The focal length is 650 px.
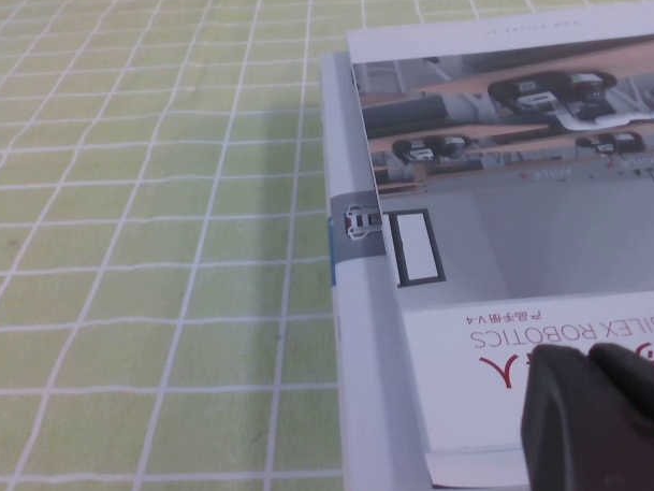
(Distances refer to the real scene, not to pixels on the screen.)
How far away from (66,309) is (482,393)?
0.219 m

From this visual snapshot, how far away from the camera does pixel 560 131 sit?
0.990 feet

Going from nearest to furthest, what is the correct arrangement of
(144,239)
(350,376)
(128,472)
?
(350,376) < (128,472) < (144,239)

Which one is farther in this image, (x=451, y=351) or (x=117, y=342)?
(x=117, y=342)

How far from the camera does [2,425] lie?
0.278m

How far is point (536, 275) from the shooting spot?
0.238 m

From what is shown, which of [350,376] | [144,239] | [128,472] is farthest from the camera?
[144,239]

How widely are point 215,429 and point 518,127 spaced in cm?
19.1

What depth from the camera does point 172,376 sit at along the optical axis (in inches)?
11.32

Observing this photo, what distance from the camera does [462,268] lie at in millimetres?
242

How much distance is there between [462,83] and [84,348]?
8.92 inches

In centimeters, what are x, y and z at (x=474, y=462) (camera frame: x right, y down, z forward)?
(3.9, 5.8, 17.3)

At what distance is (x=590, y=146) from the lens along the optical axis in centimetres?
29.2

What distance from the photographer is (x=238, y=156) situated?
1.362 ft

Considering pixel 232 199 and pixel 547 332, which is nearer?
pixel 547 332

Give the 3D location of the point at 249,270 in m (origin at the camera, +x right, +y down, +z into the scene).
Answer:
(-0.040, 0.013, 0.335)

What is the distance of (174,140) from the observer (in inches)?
17.16

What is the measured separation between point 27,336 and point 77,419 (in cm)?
6.3

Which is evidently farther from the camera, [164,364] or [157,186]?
[157,186]

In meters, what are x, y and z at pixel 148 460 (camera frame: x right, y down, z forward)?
(-0.069, 0.084, 0.256)

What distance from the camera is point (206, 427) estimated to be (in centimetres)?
26.5

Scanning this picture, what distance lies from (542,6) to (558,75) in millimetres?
238

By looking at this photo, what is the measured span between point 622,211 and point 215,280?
191 millimetres
